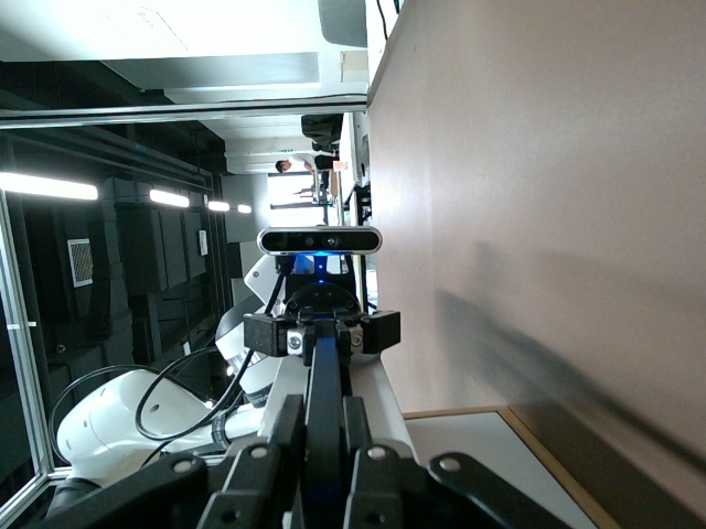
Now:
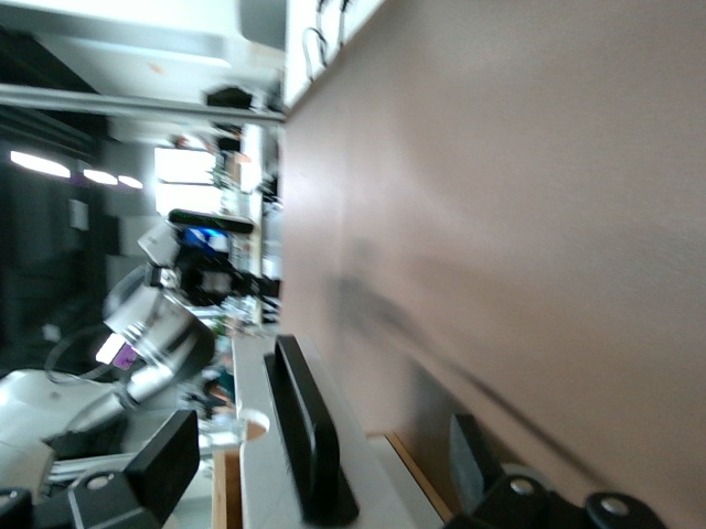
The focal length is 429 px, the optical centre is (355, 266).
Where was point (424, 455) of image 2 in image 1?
[554, 431]
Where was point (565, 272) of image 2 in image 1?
out of view
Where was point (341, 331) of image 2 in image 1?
[438, 300]
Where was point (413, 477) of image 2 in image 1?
[540, 462]
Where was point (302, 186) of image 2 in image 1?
[390, 160]
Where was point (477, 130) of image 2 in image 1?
out of view
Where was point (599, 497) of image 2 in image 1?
on the gripper
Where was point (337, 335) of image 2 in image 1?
[434, 307]
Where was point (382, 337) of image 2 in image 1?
[485, 287]
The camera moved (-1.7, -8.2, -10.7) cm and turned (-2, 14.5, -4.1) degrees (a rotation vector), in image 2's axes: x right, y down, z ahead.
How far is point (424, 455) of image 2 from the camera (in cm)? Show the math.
In image 1: (554, 431)
Lens distortion: small
Corrected for the turn = (554, 431) rotated by (2, -14.5, 4.1) degrees = (422, 411)
Parallax in y = 411 - 455 = -44 px
Pixels from centre = 411 - 266 = 145 px
Depth = (focal length * move down - pixels from centre * move ahead) / parallax = (429 * (-8.2) - 145 * (-10.7)) / (-44) = (-3517.8 - (-1551.5)) / (-44) = -1966.3 / (-44) = 44.7 cm
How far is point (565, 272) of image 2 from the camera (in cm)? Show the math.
In image 1: out of view, so can't triangulate
Depth ~ 26.1 cm
